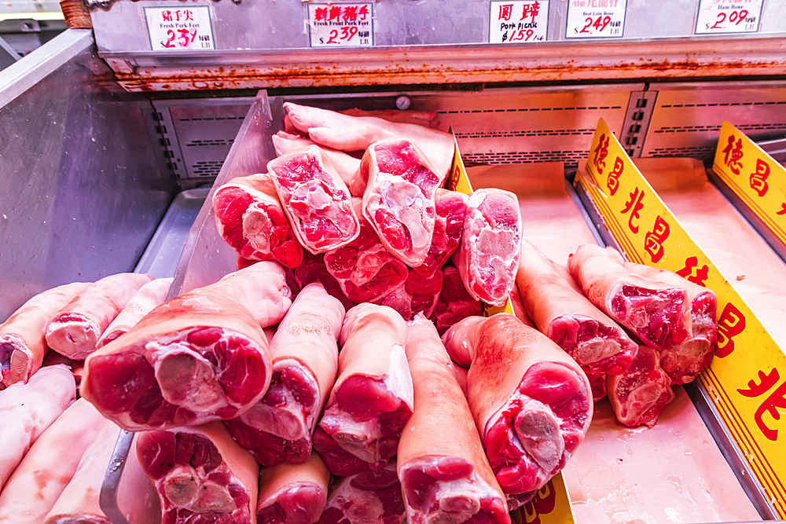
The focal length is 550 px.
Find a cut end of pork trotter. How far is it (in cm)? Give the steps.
Position in the image: (490, 245)
Edge pixels: (486, 302), (493, 188)
Span in the image = sqrt((493 - 486)^2 + (302 - 188)^2) = 114 px
Actual span: about 11.9 cm
Depth = focal length * actual span / span in the image = 550 * 11.9 / 114 = 57.4 cm
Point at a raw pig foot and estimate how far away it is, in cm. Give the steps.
Position in the image: (181, 377)
Edge pixels: (93, 391), (265, 364)
Span in the image = sqrt((265 - 93)^2 + (391 - 364)^2) = 174 px
Actual span: about 12.0 cm
Depth = focal length * actual span / span in the image = 550 * 12.0 / 174 = 37.9 cm
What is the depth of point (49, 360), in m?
0.626
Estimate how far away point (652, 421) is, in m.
0.623
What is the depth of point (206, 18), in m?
0.666
